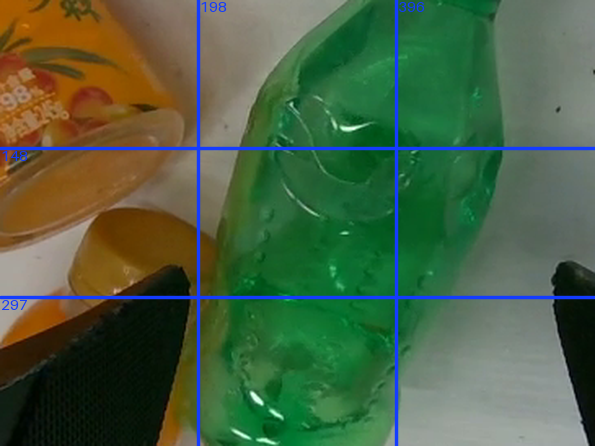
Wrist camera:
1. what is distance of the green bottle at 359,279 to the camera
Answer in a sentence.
From the lens, the green bottle at 359,279 is about 141mm away.
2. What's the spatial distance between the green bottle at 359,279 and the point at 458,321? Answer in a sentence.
The 3D distance between the green bottle at 359,279 and the point at 458,321 comes to 63mm.
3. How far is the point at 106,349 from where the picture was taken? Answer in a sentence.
From the lens, the point at 106,349 is about 108mm away.
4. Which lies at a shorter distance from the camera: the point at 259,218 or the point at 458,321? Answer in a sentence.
Of the point at 259,218 and the point at 458,321, the one in front from the camera's view is the point at 259,218.
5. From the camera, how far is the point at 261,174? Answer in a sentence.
Seen from the camera, the point at 261,174 lies at a depth of 142mm.
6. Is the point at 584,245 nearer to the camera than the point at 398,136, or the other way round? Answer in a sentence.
Of the two, the point at 398,136 and the point at 584,245, the one nearest the camera is the point at 398,136.
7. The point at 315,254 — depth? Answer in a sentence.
In camera coordinates, the point at 315,254 has a depth of 140mm.
